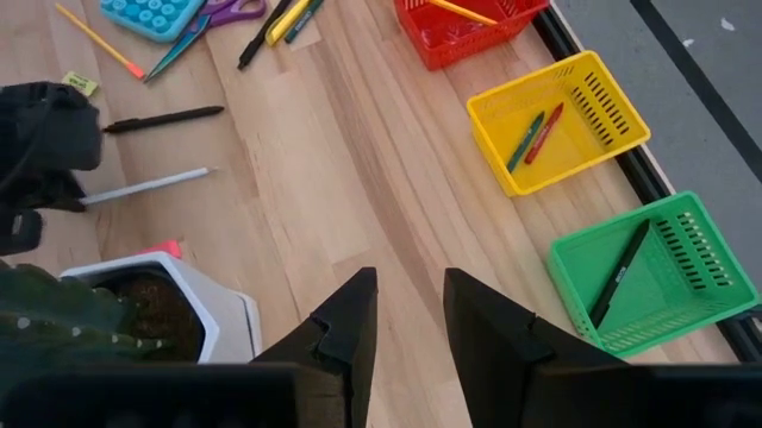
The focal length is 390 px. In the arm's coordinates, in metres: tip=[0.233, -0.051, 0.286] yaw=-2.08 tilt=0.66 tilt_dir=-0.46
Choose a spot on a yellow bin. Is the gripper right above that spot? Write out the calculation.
Yellow bin: at (599, 130)
Where the gripper would land: (400, 320)
Gap right in the image ≈ 0.225 m
Gap up in the image ≈ 0.205 m
Image right, in the arm's axes = (cos(yaw), sin(yaw)) = (cos(-2.08), sin(-2.08)) = (-0.487, -0.873)
Image up, in the arm's axes = (-sin(yaw), cos(yaw)) = (0.873, -0.487)
Move = gap right * image right + gap up * image up = 0.225 * (-0.487, -0.873) + 0.205 * (0.873, -0.487) = (0.069, -0.296) m
Target = tip + move = (0.233, -0.051) + (0.069, -0.296) = (0.302, -0.347) m
Distance to move = sqrt(0.069^2 + (-0.296)^2) = 0.304 m
Lined up (within 0.02 m)? 0.304 >= 0.02, so no
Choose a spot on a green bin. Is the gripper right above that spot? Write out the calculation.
Green bin: at (686, 287)
Where the gripper would land: (400, 320)
Gap right in the image ≈ 0.294 m
Gap up in the image ≈ 0.032 m
Image right, in the arm's axes = (cos(yaw), sin(yaw)) = (cos(-2.08), sin(-2.08)) = (-0.487, -0.873)
Image up, in the arm's axes = (-sin(yaw), cos(yaw)) = (0.873, -0.487)
Move = gap right * image right + gap up * image up = 0.294 * (-0.487, -0.873) + 0.032 * (0.873, -0.487) = (-0.115, -0.272) m
Target = tip + move = (0.233, -0.051) + (-0.115, -0.272) = (0.118, -0.323) m
Distance to move = sqrt((-0.115)^2 + (-0.272)^2) = 0.295 m
Lined up (within 0.02 m)? 0.295 >= 0.02, so no
